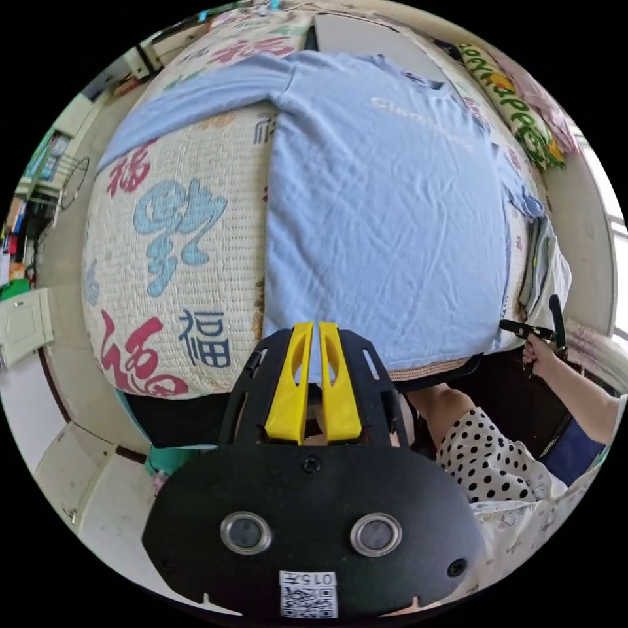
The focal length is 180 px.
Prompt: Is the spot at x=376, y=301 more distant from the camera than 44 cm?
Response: no

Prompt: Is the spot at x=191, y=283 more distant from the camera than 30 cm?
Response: no

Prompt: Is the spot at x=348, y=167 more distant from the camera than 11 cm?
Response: yes

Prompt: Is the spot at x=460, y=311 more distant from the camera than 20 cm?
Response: yes

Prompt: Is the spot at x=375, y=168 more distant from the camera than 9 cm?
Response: yes

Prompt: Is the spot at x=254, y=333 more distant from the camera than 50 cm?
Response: no

